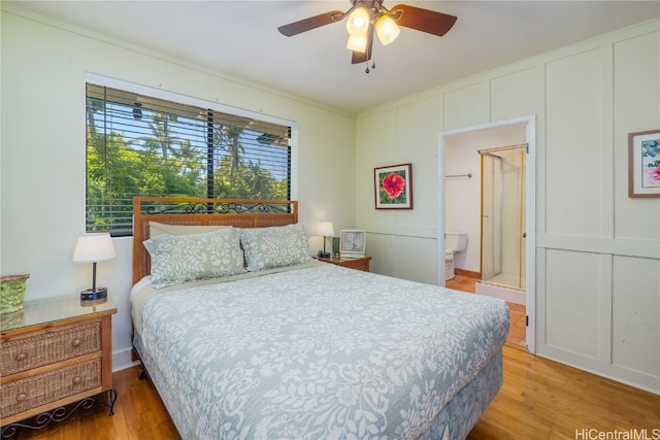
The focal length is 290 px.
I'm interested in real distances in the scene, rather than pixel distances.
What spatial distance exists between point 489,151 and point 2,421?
5366 mm

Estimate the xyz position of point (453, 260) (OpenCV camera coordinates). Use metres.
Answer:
(2.16, 0.71, 5.18)

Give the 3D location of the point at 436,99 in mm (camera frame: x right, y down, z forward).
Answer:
(1194, -1350, 3299)

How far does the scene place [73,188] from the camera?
86.0 inches

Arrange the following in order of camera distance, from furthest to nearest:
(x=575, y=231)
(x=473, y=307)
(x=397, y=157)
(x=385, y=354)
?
(x=397, y=157) → (x=575, y=231) → (x=473, y=307) → (x=385, y=354)

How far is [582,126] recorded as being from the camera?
2.39 meters

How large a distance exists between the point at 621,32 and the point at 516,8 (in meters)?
0.96

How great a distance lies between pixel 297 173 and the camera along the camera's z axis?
11.6 ft

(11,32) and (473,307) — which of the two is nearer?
(473,307)

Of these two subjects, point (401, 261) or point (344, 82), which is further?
point (401, 261)

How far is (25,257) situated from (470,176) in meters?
5.52

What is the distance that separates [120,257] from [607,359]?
3922mm

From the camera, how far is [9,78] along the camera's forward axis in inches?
77.0

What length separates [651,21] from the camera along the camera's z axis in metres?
2.08

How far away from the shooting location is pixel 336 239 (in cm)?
368

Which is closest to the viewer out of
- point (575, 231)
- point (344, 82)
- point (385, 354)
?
point (385, 354)

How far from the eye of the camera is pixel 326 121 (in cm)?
384

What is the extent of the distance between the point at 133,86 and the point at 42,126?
0.70 meters

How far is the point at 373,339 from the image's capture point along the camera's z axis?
1236 mm

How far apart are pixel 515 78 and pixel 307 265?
2594mm

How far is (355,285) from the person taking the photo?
2.11 m

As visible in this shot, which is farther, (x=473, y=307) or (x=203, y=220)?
(x=203, y=220)

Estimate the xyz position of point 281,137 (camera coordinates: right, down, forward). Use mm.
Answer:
(-580, -978, 3494)
